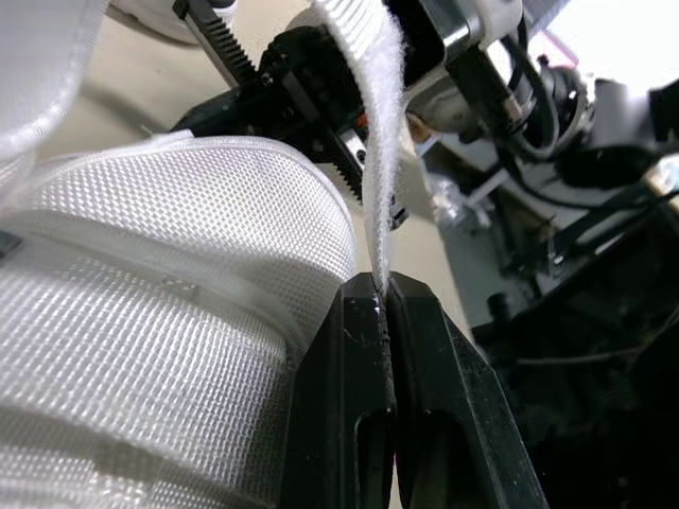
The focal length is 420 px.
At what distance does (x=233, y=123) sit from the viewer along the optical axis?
0.155 meters

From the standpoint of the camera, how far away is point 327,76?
0.145 metres

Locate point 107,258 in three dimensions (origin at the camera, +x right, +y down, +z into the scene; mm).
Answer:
(-42, 1, 75)

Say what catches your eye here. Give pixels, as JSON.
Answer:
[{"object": "white strap", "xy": [379, 159]}]

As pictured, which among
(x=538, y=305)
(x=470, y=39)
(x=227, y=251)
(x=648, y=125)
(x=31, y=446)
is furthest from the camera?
(x=538, y=305)

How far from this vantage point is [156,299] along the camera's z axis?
73mm

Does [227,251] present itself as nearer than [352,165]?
Yes

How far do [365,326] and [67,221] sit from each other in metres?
0.057

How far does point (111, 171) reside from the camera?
84 mm

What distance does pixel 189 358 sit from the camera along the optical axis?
0.228 ft

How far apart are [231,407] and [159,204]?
43 mm

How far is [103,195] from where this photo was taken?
80 millimetres

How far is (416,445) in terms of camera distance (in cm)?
5.9

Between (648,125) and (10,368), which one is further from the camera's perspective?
(648,125)

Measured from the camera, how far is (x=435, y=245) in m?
0.283

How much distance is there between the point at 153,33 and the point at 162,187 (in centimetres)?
18.4

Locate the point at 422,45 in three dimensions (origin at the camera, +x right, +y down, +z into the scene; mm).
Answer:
(25, -65, 129)
